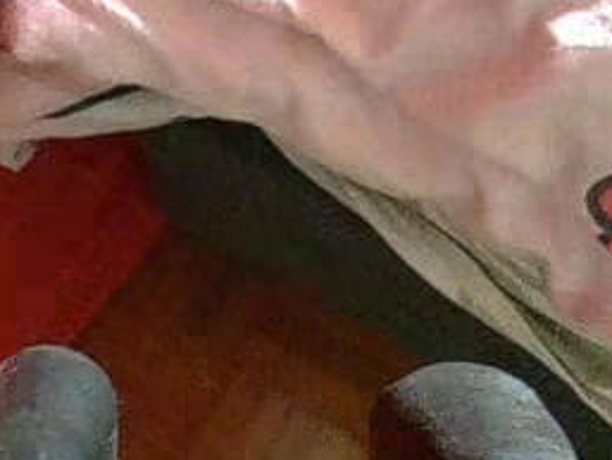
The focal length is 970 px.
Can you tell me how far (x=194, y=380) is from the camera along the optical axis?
26.75 inches

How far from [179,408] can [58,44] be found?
41.1 centimetres

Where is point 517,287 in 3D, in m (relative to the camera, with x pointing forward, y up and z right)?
(0.378, -0.023, 0.079)

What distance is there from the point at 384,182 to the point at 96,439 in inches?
10.32

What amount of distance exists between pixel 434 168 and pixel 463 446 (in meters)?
0.25

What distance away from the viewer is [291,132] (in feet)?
1.10

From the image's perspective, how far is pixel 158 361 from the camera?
0.68 meters

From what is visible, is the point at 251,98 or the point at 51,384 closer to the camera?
the point at 51,384

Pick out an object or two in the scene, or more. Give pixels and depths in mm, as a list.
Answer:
- wooden floor (194,454): 666 mm

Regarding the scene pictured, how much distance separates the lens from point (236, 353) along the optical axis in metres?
0.69

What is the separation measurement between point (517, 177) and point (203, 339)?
0.41 m

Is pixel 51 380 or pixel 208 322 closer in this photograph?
pixel 51 380

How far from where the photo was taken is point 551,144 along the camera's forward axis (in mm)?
298

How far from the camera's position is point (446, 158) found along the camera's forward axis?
32.1 cm

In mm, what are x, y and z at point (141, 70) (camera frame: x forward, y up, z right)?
(318, 52, -55)

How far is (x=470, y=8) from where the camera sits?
0.28 meters

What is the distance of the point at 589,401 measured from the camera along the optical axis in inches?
17.20
